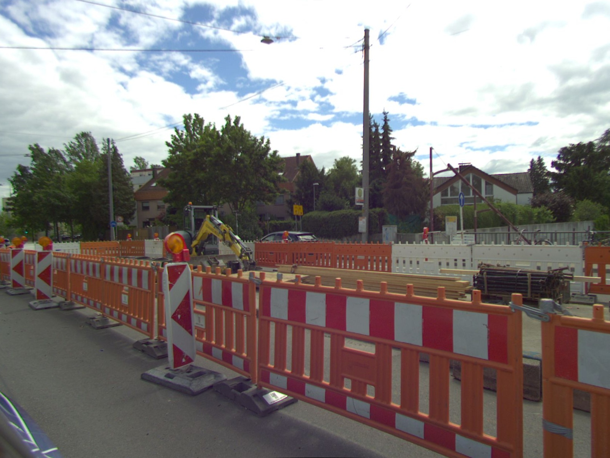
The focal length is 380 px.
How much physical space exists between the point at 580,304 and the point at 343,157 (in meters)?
49.4

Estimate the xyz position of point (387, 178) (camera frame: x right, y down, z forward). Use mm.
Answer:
(5106, -3037, 23360)

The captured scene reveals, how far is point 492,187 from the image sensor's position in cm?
3816

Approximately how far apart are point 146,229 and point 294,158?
20951 millimetres

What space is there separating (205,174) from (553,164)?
56423 millimetres

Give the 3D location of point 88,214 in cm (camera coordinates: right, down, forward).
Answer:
(-3022, -200, 5453)

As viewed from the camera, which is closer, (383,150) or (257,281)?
(257,281)

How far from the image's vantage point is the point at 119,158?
175 feet

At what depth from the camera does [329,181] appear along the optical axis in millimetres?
47025

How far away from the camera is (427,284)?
677cm

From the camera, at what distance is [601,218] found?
141ft

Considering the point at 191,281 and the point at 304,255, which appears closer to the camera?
the point at 191,281

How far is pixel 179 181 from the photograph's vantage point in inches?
1276

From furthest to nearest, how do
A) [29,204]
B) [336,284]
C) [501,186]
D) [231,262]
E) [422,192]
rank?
1. [29,204]
2. [501,186]
3. [422,192]
4. [231,262]
5. [336,284]

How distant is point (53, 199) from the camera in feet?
181

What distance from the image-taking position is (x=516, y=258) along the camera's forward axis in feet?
26.6

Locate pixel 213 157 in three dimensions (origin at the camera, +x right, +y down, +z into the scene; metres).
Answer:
(-7.31, -5.59, 30.82)

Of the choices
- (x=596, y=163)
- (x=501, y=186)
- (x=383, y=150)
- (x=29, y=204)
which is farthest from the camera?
(x=29, y=204)

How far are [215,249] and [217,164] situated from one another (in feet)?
50.2

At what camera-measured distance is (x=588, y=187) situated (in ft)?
167

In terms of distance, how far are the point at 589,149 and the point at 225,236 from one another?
6735cm

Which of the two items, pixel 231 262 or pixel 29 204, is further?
pixel 29 204

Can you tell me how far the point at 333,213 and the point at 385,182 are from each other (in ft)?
20.6
